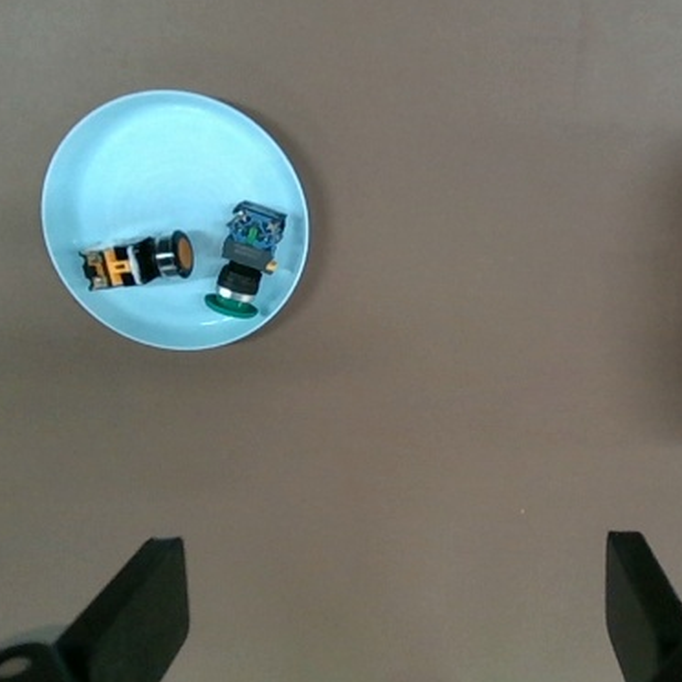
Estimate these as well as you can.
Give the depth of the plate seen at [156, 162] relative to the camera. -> about 0.503m
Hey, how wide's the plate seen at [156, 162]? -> about 0.185m
